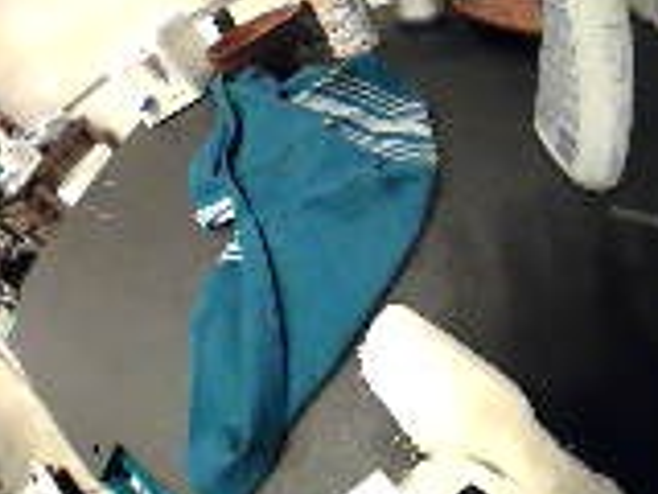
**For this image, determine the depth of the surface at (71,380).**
24.7 cm.

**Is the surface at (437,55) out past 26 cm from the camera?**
Yep.

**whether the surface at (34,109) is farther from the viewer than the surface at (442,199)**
Yep.

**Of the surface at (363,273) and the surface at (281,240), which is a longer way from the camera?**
The surface at (281,240).

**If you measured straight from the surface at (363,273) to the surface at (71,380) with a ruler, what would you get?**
32.8 cm.

